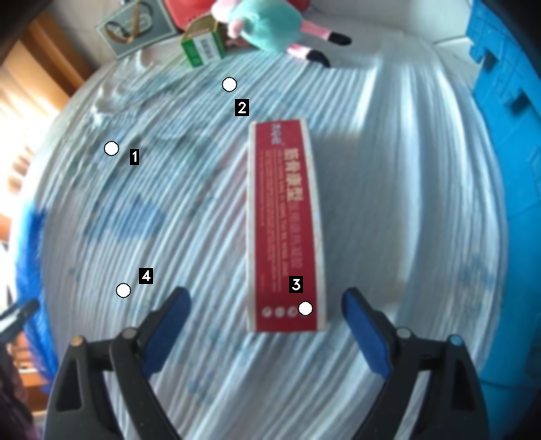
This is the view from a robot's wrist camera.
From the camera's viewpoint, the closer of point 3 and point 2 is point 3.
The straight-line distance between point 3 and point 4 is 16.5 centimetres.
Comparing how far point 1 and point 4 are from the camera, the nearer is point 4.
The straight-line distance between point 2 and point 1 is 18.2 centimetres.
